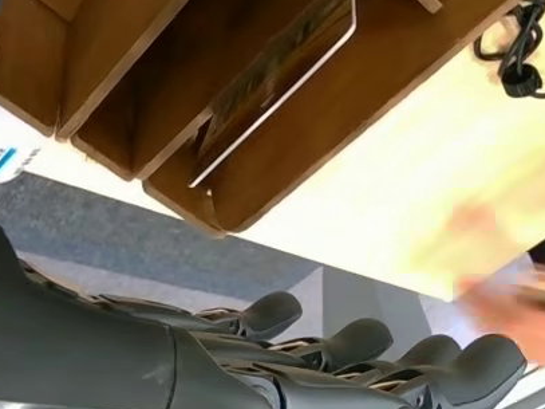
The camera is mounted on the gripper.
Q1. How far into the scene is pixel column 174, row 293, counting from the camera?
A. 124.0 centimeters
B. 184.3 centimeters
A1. B

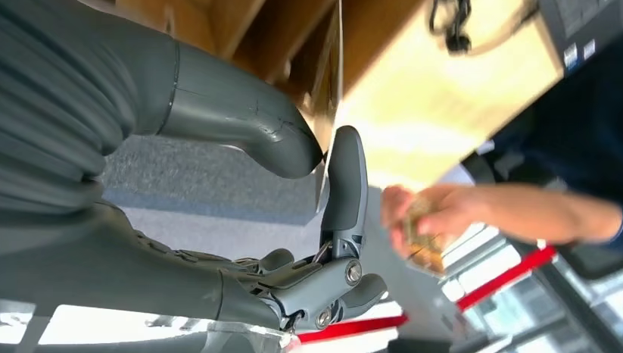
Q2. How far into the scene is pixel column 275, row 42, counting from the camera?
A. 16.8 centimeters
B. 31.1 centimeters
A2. A

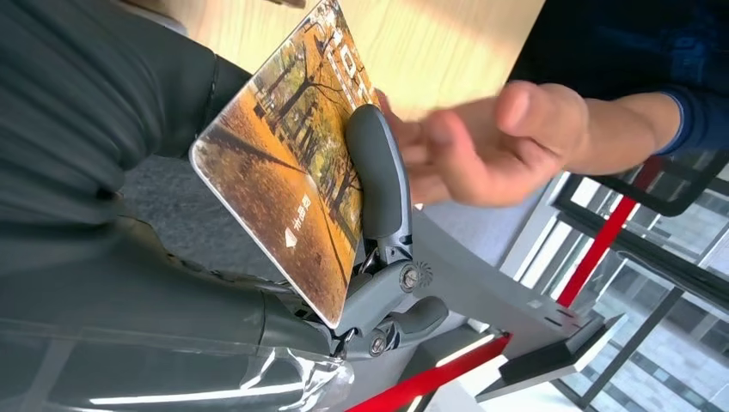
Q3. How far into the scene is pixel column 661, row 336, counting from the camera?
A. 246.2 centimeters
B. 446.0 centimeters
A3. A

